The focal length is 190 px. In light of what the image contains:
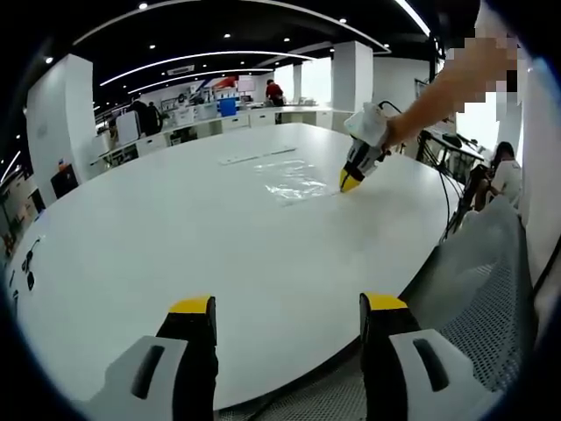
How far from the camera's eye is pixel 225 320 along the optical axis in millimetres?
176

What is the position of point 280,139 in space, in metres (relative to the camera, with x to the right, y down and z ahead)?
(-0.023, -0.341, 0.844)

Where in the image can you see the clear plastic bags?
(294, 180)

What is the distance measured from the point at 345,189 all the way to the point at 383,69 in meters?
4.95

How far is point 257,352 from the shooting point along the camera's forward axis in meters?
0.15

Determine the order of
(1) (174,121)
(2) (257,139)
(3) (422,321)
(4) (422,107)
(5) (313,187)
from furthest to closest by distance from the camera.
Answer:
(1) (174,121)
(2) (257,139)
(5) (313,187)
(4) (422,107)
(3) (422,321)

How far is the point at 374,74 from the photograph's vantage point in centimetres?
338.0

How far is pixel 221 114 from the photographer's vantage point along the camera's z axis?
228.8 centimetres

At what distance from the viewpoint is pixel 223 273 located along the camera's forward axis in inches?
9.19

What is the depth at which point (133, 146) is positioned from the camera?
168.7 cm

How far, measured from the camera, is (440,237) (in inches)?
10.69

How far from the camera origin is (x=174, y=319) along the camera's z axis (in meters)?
0.07

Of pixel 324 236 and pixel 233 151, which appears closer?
pixel 324 236

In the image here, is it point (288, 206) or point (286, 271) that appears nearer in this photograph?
point (286, 271)

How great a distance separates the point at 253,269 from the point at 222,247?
6.8 cm

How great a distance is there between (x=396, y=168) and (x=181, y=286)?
679 mm

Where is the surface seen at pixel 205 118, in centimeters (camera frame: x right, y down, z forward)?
(-114.6, -130.8, 224.9)

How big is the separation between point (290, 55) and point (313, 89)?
1393 mm
